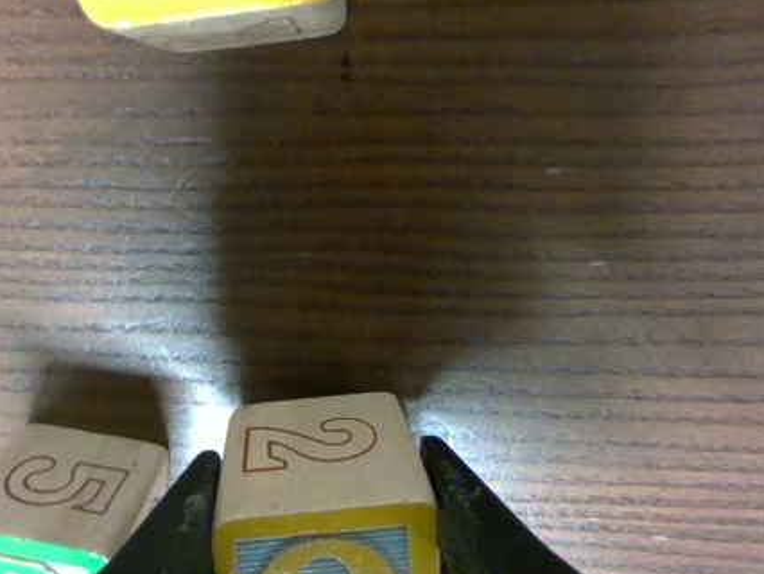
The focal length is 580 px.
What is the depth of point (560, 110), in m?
0.09
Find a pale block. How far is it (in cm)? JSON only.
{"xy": [43, 517], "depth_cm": 9.2}
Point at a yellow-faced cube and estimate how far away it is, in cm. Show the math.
Location: (325, 501)
Edges: (217, 501), (433, 501)
Size in the image = 433 - 217 = 216 px
Actual size ≈ 2.9 cm
Depth = focal length · actual size / size in the image = 580 · 2.9 / 216 = 7.8 cm
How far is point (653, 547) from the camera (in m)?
0.11
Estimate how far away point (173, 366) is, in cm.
11.1
